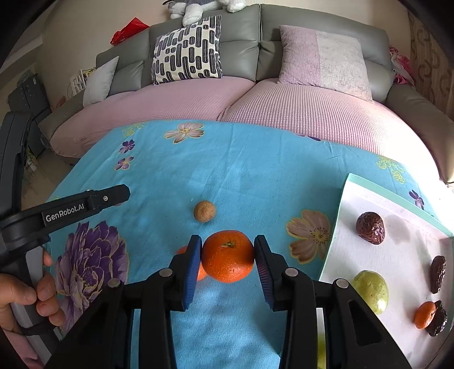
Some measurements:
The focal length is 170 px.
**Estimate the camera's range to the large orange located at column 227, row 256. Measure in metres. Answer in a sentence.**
The z-distance from the camera to the large orange located at column 227, row 256 is 0.104 metres.

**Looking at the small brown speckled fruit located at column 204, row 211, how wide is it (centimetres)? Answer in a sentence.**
The true width of the small brown speckled fruit located at column 204, row 211 is 2.7 centimetres.

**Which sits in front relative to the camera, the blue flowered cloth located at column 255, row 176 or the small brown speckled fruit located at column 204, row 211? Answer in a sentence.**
Weighing the blue flowered cloth located at column 255, row 176 against the small brown speckled fruit located at column 204, row 211 for camera distance, the nearer is the small brown speckled fruit.

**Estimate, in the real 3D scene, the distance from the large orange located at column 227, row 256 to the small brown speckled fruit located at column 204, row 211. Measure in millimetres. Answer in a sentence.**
The distance separating the large orange located at column 227, row 256 and the small brown speckled fruit located at column 204, row 211 is roughly 98 millimetres.

